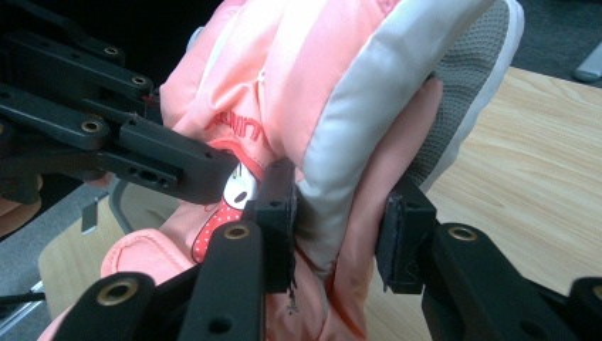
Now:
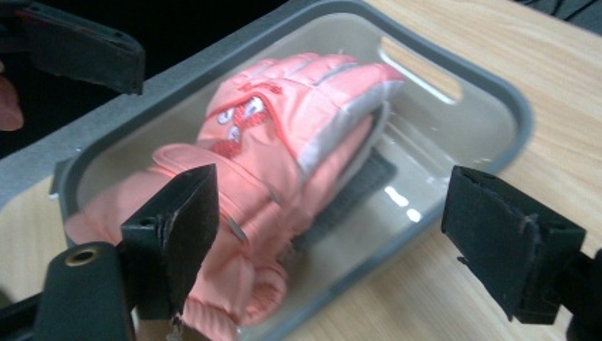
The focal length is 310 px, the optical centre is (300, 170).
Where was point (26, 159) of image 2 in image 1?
[16, 244]
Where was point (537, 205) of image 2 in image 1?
on the gripper
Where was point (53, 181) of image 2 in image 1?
[82, 221]
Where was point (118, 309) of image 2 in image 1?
on the gripper
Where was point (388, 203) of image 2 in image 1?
hidden
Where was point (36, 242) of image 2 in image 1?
[77, 268]
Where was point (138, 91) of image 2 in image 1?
moved
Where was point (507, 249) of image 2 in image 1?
on the gripper
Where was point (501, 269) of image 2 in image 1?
on the gripper
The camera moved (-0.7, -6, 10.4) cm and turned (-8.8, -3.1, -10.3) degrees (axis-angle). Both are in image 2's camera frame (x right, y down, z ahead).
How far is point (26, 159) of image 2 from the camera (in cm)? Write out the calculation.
Match in image 1: (16, 244)
Lens distortion: small
With the camera's turn undone = (16, 244) rotated by (8.8, 3.1, 10.3) degrees = (45, 146)
Parallax in x = 45 - 26 = 19 px
Pixels from centre = 45 - 300 = -255 px
Depth = (focal length * move right - pixels from centre * move ahead) / parallax = (310 * (-0.7) - (-255) * 10.4) / 19 = (-217 - (-2652)) / 19 = 2435 / 19 = 128.2 cm
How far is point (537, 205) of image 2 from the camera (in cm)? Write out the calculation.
Match in image 1: it moves with the camera, so can't triangulate
Depth by eye ~ 7.0 cm
